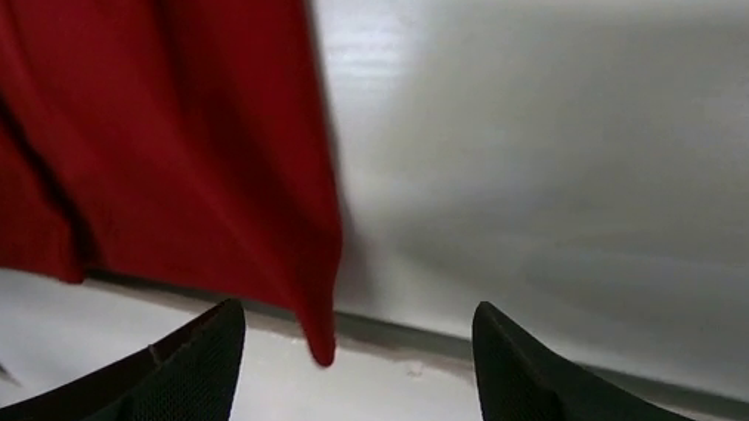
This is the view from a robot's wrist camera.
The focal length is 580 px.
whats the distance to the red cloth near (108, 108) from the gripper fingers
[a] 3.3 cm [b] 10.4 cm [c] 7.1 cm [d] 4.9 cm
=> [b]
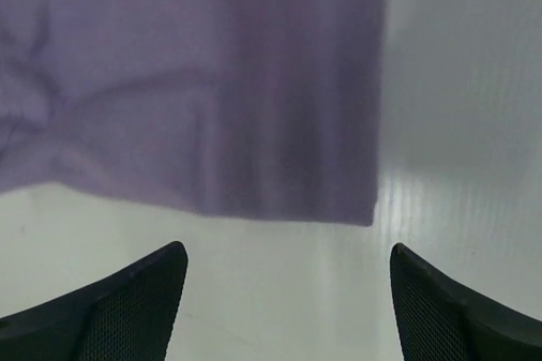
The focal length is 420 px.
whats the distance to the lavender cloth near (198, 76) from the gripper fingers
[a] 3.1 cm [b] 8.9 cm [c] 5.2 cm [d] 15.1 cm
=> [b]
